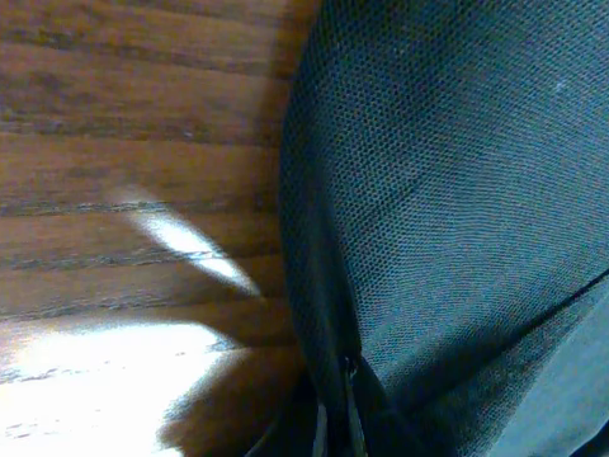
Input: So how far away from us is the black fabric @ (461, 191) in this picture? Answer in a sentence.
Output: The camera is separated from the black fabric @ (461, 191) by 9.3cm.
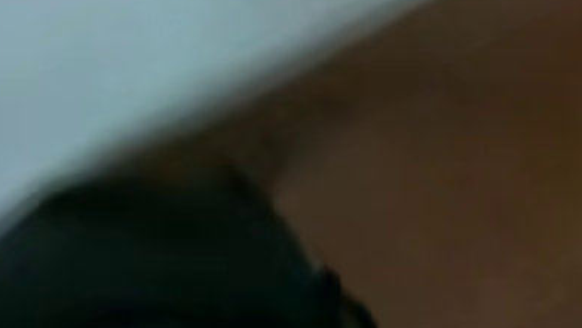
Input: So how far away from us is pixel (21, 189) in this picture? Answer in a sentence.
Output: The camera is separated from pixel (21, 189) by 55.2cm.
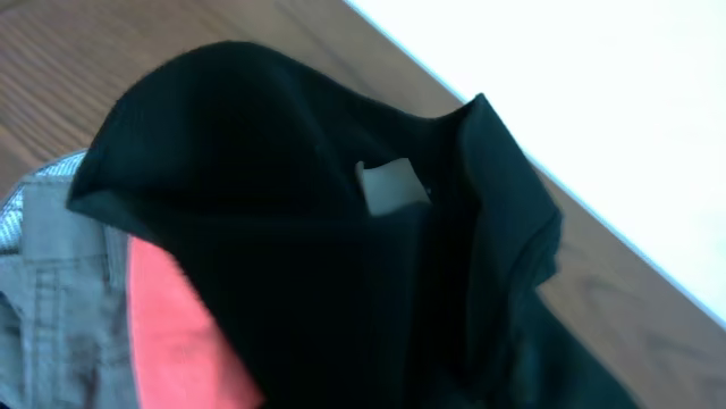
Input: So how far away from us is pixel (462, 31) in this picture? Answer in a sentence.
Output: The camera is separated from pixel (462, 31) by 41.1cm.
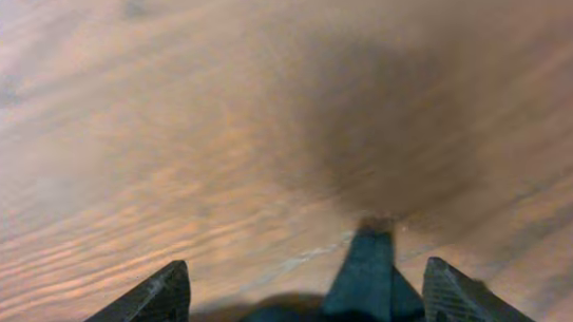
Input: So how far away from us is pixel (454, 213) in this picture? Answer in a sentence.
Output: The camera is separated from pixel (454, 213) by 15.2cm.
